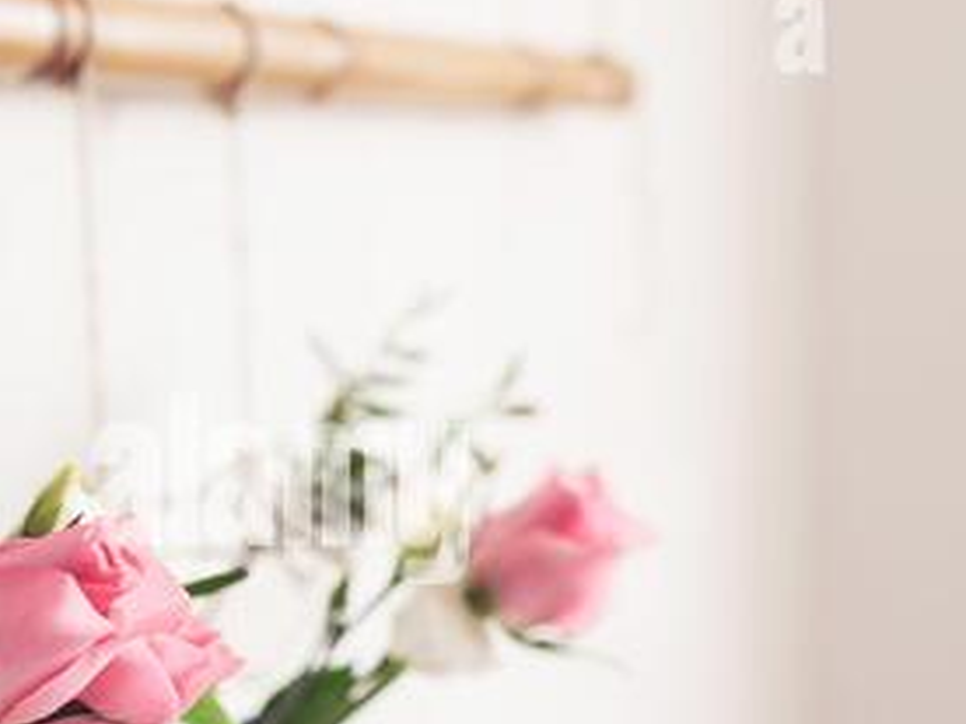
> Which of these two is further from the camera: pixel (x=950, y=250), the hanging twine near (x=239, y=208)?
pixel (x=950, y=250)
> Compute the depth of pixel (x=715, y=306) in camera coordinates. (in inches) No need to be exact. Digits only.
46
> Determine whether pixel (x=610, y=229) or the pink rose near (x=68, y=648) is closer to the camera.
pink rose near (x=68, y=648)
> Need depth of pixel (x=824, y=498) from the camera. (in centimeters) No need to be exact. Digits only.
122
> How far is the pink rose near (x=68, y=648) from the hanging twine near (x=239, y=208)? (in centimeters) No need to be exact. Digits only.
28
